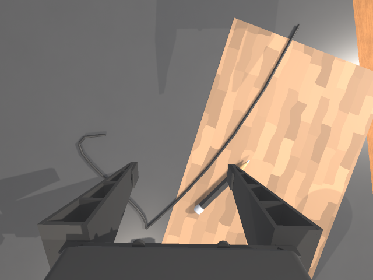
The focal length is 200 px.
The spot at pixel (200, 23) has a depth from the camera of 23 cm.
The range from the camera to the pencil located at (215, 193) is 24 cm.
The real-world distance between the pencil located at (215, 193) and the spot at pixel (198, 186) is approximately 2 cm.
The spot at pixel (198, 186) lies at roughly 24 cm from the camera.
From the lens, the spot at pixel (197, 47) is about 23 cm away.
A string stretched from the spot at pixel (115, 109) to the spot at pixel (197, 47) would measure 12 cm.
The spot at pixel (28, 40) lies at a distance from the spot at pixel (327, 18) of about 34 cm.
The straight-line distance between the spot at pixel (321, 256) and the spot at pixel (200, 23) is 34 cm.
